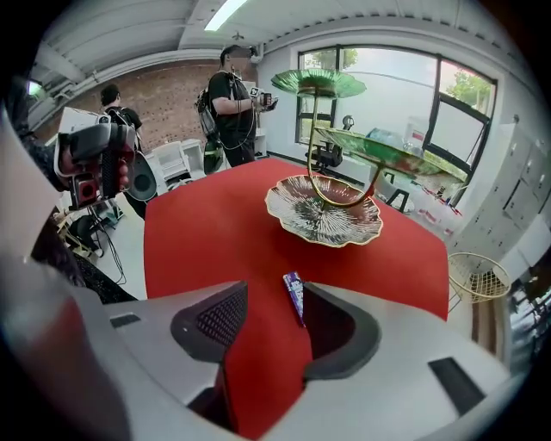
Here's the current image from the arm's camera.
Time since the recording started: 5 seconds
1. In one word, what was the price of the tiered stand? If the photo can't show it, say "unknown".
Unknown
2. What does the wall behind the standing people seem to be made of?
Brick
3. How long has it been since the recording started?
It has been 5 seconds since the recording started.
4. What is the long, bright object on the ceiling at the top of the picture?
A ceiling light
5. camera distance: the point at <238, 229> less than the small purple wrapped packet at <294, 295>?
no
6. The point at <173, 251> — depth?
22.9 centimeters from the camera.
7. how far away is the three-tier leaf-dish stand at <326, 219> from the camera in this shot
Maybe 26.7 centimeters.
